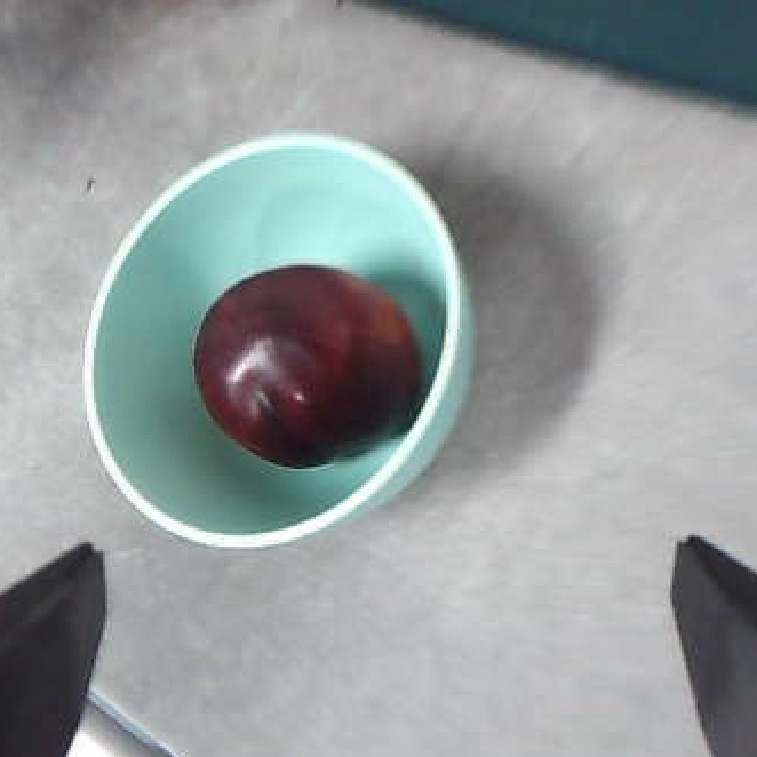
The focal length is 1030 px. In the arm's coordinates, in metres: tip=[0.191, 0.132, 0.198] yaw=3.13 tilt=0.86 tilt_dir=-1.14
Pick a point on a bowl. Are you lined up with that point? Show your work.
Bowl: pixel (149, 273)
Going straight down, the gripper lands at: (688, 666)
Offset right in the image ≈ -0.140 m
Offset up in the image ≈ 0.114 m
Image right, in the arm's axes = (cos(yaw), sin(yaw)) = (cos(3.13), sin(3.13)) = (-1.000, 0.012)
Image up, in the arm's axes = (-sin(yaw), cos(yaw)) = (-0.012, -1.000)
Move = offset right · image right + offset up · image up = -0.140 · (-1.000, 0.012) + 0.114 · (-0.012, -1.000) = (0.139, -0.116) m
Target = tip + move = (0.191, 0.132) + (0.139, -0.116) = (0.330, 0.016) m
Distance to move = √(0.139² + (-0.116)²) = 0.181 m
Lined up (within 0.02 m)? 0.181 ≥ 0.02, so no
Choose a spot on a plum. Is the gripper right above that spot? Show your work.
Plum: pixel (309, 367)
Going straight down, the gripper lands at: (688, 666)
Offset right in the image ≈ -0.081 m
Offset up in the image ≈ 0.074 m
Image right, in the arm's axes = (cos(yaw), sin(yaw)) = (cos(3.13), sin(3.13)) = (-1.000, 0.012)
Image up, in the arm's axes = (-sin(yaw), cos(yaw)) = (-0.012, -1.000)
Move = offset right · image right + offset up · image up = -0.081 · (-1.000, 0.012) + 0.074 · (-0.012, -1.000) = (0.080, -0.075) m
Target = tip + move = (0.191, 0.132) + (0.080, -0.075) = (0.271, 0.057) m
Distance to move = √(0.080² + (-0.075)²) = 0.110 m
Lined up (within 0.02 m)? 0.110 ≥ 0.02, so no
